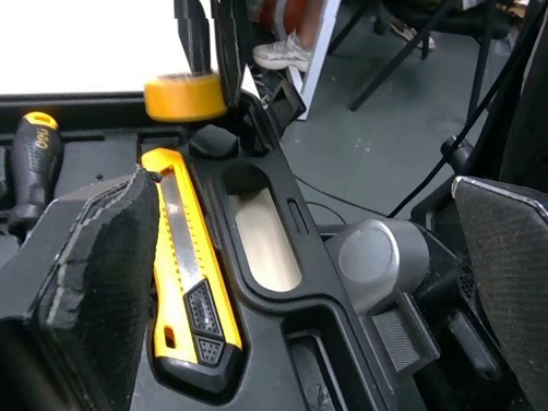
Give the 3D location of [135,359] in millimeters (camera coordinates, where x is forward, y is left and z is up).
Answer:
(78, 26, -29)

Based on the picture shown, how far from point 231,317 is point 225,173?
0.331 ft

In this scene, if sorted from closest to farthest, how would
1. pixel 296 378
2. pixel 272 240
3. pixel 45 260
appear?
1. pixel 45 260
2. pixel 296 378
3. pixel 272 240

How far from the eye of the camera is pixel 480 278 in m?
0.088

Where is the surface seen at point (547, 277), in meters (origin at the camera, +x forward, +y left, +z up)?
(0.068, -0.044, -0.012)

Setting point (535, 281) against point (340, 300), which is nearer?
point (535, 281)

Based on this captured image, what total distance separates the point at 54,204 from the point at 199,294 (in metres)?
0.148

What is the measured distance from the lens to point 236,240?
0.243m

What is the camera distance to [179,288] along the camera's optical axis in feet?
0.699

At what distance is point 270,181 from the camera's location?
0.283 m

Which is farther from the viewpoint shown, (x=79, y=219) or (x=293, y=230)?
(x=293, y=230)

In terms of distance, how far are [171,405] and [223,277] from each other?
71 millimetres

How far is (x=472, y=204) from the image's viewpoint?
0.305 ft

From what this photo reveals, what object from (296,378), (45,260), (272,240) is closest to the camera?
(45,260)

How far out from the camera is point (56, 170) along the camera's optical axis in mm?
254

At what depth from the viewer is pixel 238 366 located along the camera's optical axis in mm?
198

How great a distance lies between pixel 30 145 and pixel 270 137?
5.86 inches

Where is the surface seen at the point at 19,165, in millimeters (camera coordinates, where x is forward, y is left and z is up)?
(243, 144, 23)

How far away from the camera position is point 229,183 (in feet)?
0.931

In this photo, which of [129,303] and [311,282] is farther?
[311,282]

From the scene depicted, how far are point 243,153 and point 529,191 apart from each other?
22.5 cm

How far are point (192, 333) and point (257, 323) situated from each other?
0.109 ft

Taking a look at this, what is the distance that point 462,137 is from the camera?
426 millimetres
